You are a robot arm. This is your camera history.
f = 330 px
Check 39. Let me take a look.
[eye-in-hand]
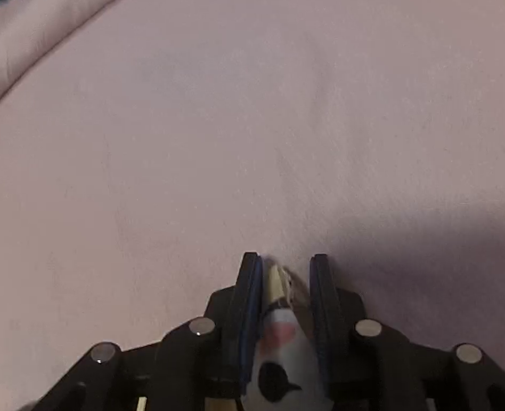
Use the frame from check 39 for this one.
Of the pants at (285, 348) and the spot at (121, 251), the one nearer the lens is the pants at (285, 348).
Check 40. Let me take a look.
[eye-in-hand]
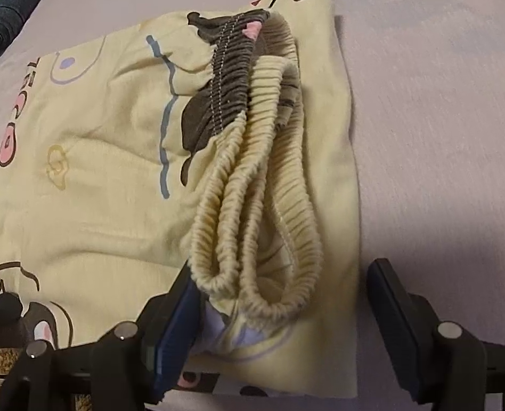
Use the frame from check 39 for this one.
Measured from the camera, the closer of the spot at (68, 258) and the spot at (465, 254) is the spot at (465, 254).
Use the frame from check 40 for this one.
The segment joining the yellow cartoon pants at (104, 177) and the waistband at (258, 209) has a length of eighty millimetres.
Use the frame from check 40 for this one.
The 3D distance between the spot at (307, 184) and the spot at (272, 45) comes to sixty-five millimetres.
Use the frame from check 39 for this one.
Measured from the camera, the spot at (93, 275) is one hundred fifty-eight millimetres away.
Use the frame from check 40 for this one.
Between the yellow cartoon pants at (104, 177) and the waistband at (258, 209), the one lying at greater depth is the yellow cartoon pants.
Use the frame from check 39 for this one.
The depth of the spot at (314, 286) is one hundred millimetres.
